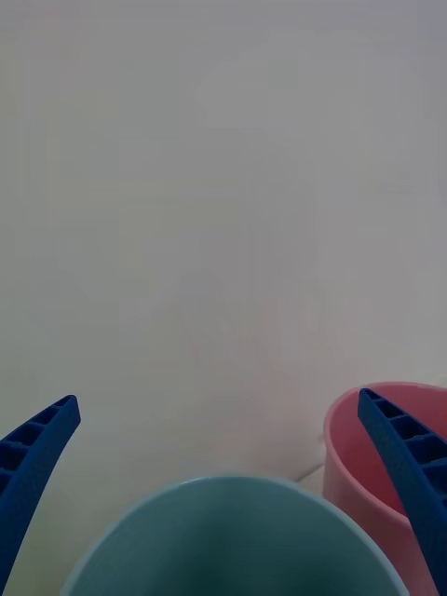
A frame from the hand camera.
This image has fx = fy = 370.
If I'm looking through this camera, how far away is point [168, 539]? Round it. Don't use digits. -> twenty-three centimetres
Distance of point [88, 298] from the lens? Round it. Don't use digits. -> twenty-six centimetres
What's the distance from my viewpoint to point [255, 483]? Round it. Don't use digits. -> twenty-four centimetres
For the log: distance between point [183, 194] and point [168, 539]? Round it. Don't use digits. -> twenty-four centimetres
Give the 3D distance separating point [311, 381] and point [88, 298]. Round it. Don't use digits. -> twenty-eight centimetres
